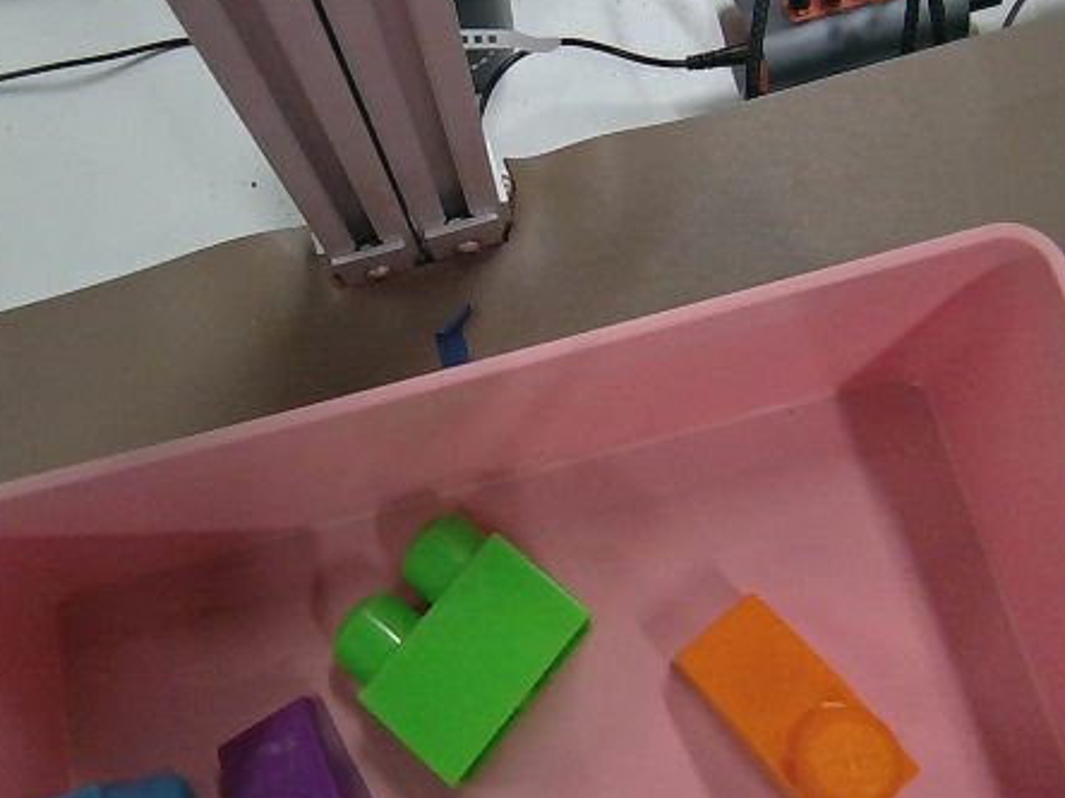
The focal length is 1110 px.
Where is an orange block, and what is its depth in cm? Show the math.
Position in the image: (795, 720)
Endpoints: (754, 753), (842, 678)
Apparent span = sqrt((842 - 754)^2 + (753 - 678)^2) = 116 px
True span: about 3.2 cm
Depth = focal length * true span / apparent span = 1110 * 3.2 / 116 = 30.6 cm
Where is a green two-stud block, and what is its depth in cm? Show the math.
Position in the image: (461, 648)
Endpoints: (383, 725), (525, 556)
Apparent span = sqrt((525 - 383)^2 + (725 - 556)^2) = 221 px
True span: about 6.6 cm
Depth = focal length * true span / apparent span = 1110 * 6.6 / 221 = 33.1 cm
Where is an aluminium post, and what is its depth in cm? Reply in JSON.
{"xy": [365, 68], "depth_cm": 28.7}
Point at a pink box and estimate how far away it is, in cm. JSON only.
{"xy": [437, 396], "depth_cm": 29.2}
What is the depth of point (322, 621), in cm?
37.1
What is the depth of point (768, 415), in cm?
37.4
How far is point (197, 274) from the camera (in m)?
0.417
